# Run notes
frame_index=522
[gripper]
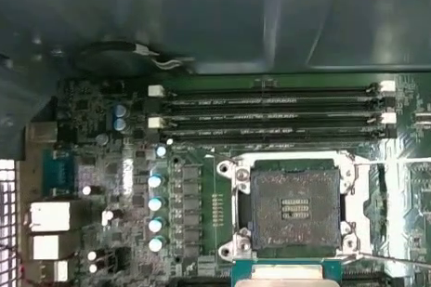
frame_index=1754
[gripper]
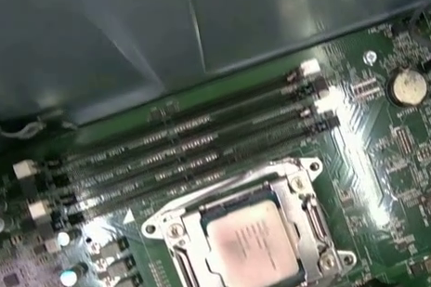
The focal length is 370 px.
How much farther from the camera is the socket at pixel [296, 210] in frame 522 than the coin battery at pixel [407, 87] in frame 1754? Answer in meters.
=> 0.053 m
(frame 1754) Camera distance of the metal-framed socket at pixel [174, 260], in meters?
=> Roughly 0.192 m
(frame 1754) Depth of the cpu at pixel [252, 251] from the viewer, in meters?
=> Roughly 0.193 m
